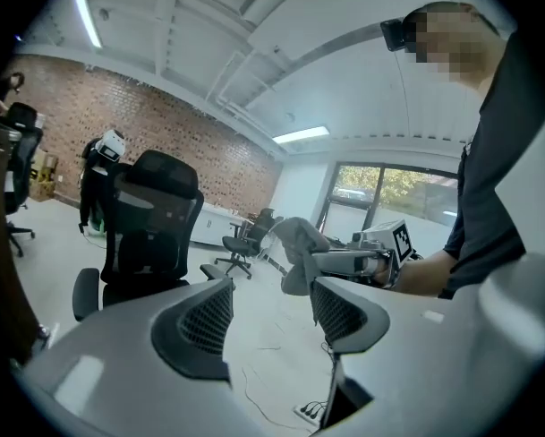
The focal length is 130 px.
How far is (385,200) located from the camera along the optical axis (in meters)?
1.941

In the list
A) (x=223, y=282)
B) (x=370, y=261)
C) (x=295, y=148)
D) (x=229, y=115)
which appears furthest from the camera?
(x=295, y=148)

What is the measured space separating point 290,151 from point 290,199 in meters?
1.277

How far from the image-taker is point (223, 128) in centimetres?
241.1

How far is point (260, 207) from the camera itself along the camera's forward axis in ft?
11.450

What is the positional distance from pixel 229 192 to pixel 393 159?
10.889ft

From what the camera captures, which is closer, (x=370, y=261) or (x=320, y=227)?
(x=370, y=261)

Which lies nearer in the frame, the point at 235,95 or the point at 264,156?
the point at 235,95

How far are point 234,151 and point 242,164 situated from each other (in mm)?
332

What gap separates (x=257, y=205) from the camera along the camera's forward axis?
3.411 m

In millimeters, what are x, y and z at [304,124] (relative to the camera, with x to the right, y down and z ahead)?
(618, -1824, 2246)

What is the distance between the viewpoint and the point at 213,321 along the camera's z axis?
0.212 feet

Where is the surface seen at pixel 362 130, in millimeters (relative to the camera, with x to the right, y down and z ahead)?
(1572, -1534, 1830)

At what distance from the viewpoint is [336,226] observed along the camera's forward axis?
254.2cm

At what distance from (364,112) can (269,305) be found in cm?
305.2

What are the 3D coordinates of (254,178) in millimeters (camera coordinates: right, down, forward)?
(-436, -968, 3186)

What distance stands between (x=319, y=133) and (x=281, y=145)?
1.421 metres

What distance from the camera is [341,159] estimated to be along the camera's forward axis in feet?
8.559

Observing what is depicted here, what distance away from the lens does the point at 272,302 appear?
1676mm

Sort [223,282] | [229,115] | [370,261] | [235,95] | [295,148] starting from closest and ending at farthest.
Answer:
[223,282]
[370,261]
[235,95]
[229,115]
[295,148]

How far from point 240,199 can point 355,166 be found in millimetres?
2633

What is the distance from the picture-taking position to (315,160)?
9.453 feet
